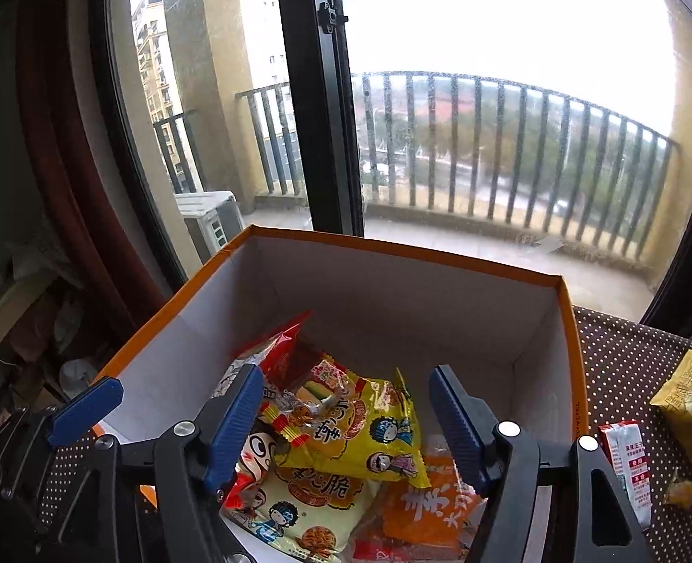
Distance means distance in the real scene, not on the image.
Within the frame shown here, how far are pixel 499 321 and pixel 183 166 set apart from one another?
8.498 ft

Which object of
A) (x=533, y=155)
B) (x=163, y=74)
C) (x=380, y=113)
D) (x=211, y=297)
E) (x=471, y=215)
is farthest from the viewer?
(x=163, y=74)

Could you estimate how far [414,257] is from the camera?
23.0cm

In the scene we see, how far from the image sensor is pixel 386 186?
1.848 ft

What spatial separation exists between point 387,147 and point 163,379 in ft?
1.65

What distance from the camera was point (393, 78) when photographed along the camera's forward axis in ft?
1.36

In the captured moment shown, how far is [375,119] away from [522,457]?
542mm

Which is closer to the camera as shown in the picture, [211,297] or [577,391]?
[577,391]

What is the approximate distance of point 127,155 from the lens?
75.9 centimetres

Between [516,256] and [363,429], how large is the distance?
515 mm

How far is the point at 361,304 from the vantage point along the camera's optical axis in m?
0.28

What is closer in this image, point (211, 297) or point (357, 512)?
point (357, 512)

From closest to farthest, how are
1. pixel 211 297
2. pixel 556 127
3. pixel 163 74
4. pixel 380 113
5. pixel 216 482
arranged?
1. pixel 216 482
2. pixel 211 297
3. pixel 556 127
4. pixel 380 113
5. pixel 163 74

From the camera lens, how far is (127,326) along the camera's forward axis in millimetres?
1004

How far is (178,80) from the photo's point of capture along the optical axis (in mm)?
1719

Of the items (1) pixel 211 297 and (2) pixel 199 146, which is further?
(2) pixel 199 146

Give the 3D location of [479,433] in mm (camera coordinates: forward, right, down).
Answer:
(68, 37, 42)

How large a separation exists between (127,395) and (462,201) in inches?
22.67

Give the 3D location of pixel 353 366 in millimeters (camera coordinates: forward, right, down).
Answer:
(275, 8, 81)

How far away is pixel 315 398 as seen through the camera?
19.1 centimetres

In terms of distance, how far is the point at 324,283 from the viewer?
11.40 inches

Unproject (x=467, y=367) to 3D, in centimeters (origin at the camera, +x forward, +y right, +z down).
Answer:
(26.0, 11.7, 8.2)

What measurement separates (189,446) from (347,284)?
0.22 m
